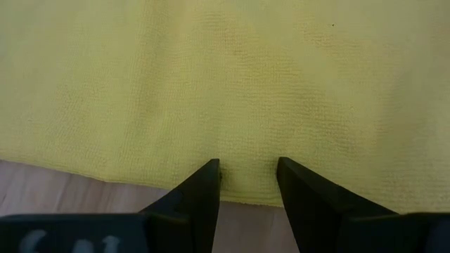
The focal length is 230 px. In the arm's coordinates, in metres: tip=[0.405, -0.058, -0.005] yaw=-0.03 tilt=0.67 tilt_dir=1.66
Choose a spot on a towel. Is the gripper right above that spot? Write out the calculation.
Towel: pixel (153, 86)
Where the gripper would land: (248, 168)
Offset right in the image ≈ -0.050 m
Offset up in the image ≈ 0.046 m
Image right, in the arm's axes = (cos(yaw), sin(yaw)) = (cos(-0.03), sin(-0.03)) = (1.000, -0.030)
Image up, in the arm's axes = (-sin(yaw), cos(yaw)) = (0.030, 1.000)
Move = offset right × image right + offset up × image up = -0.050 × (1.000, -0.030) + 0.046 × (0.030, 1.000) = (-0.049, 0.048) m
New position = tip + move = (0.405, -0.058) + (-0.049, 0.048) = (0.356, -0.010) m
Length of the move = √((-0.049)² + 0.048²) = 0.069 m
Lined up (within 0.02 m)? 0.069 ≥ 0.02, so no
